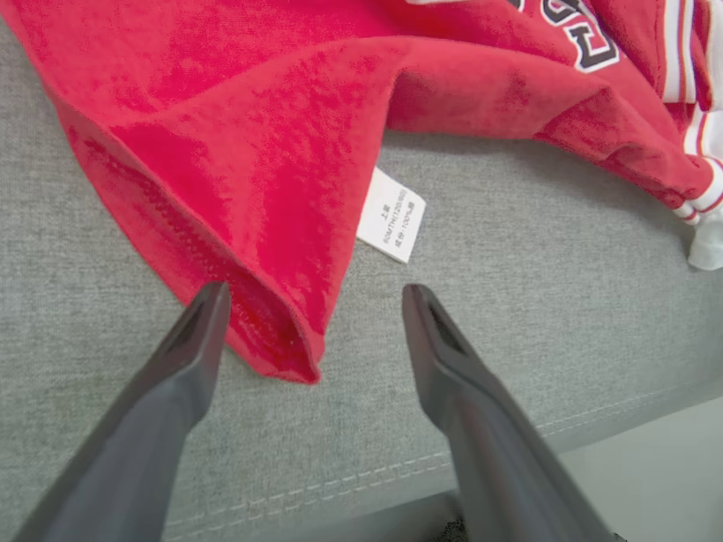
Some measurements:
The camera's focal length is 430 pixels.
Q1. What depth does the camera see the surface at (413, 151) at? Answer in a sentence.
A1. Relative to the camera, the surface at (413, 151) sits at a depth of 16.6cm.

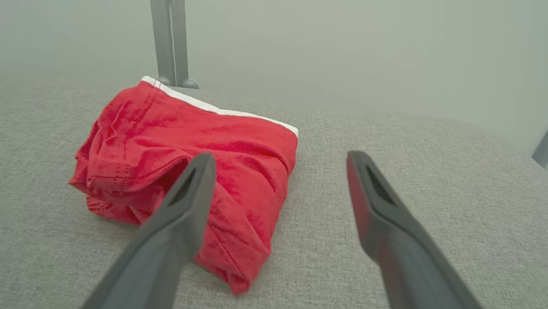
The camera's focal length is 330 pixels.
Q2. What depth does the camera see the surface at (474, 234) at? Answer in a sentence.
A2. Relative to the camera, the surface at (474, 234) sits at a depth of 27.8cm.

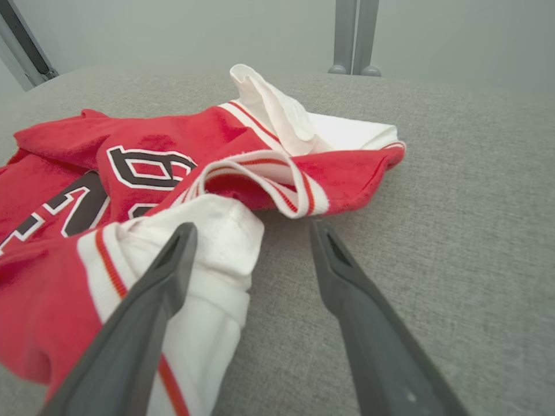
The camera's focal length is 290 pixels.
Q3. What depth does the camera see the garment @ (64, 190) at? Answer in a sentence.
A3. Relative to the camera, the garment @ (64, 190) sits at a depth of 16.9cm.

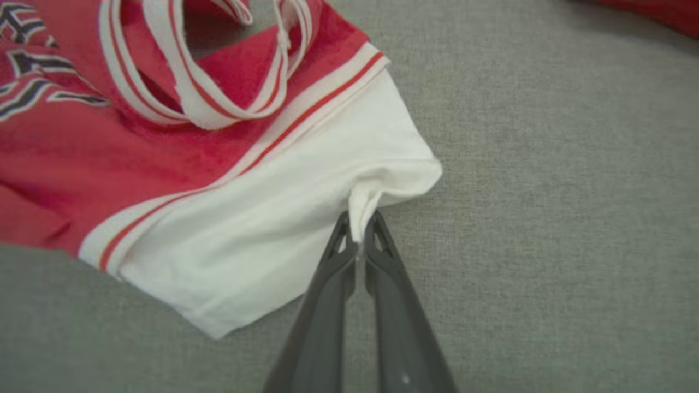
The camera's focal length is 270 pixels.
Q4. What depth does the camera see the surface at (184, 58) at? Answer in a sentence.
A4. Relative to the camera, the surface at (184, 58) sits at a depth of 9.4cm.

